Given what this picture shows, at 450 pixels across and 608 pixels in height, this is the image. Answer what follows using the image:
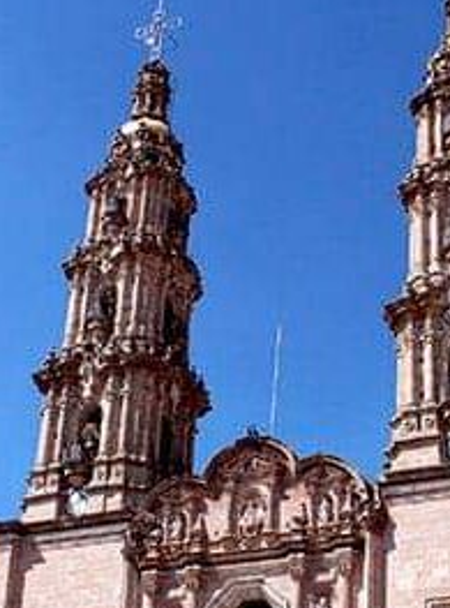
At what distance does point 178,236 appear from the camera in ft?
152

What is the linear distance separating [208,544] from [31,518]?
6.25 meters

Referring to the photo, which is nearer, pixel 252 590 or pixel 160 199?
pixel 252 590

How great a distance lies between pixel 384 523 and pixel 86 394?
11.8 metres

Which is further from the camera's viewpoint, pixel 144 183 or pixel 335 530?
pixel 144 183

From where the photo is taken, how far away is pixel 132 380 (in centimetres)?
4095

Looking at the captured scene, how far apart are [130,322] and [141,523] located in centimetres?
744

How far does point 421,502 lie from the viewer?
33.6 metres

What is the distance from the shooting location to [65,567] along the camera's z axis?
125ft

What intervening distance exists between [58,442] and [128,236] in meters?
7.28

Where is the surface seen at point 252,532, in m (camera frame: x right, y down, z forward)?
(0.75, 6.25, 36.17)

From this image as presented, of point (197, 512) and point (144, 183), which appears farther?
point (144, 183)

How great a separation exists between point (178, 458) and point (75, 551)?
5379 mm

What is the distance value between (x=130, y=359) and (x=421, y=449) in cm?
1037

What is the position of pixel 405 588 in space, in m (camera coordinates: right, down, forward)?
(4.52, 7.11, 32.85)

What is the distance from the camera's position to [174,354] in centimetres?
4306

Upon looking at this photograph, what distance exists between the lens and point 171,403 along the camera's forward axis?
42.3m

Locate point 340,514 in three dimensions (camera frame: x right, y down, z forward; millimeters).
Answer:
(3062, 5564, 35004)

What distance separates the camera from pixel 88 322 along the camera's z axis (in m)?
43.2

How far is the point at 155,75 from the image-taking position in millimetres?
49740

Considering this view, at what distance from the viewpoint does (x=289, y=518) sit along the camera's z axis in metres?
36.0
